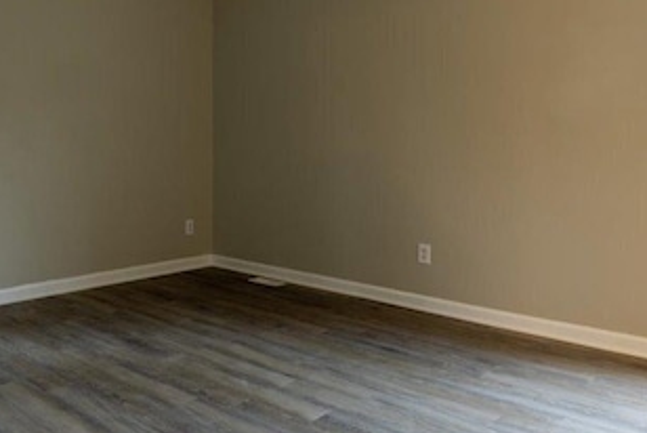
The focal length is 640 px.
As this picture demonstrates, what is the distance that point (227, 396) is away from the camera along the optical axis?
9.36 ft

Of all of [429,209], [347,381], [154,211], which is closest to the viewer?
[347,381]

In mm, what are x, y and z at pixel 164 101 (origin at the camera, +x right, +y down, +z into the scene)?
(-1358, -974, 5245)

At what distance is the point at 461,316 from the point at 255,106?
2.37 metres

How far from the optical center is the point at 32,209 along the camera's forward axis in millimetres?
4286

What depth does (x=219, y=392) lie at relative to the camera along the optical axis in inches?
114

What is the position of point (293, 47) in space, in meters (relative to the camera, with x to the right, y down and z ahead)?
(-0.26, -1.33, 5.02)

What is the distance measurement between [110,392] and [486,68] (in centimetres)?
289

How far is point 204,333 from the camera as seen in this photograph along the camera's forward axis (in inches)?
148

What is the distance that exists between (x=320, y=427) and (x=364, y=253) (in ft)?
7.32

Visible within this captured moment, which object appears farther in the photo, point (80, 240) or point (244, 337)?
point (80, 240)

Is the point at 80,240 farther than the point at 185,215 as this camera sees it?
No

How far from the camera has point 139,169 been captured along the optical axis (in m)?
5.08

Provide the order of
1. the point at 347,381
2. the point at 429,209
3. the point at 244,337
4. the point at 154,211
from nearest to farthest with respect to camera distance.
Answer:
1. the point at 347,381
2. the point at 244,337
3. the point at 429,209
4. the point at 154,211

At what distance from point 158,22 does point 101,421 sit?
11.9 ft

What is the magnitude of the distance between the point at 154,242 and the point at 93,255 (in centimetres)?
62

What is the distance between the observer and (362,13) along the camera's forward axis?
15.1 feet

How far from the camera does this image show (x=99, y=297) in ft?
14.7

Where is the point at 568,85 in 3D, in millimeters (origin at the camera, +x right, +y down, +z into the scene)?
(1325, -735, 3835)

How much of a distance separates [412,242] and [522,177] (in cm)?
83

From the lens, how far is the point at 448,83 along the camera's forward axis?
4258 millimetres

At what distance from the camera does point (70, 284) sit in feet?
15.0

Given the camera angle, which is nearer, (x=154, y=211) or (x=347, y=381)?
(x=347, y=381)
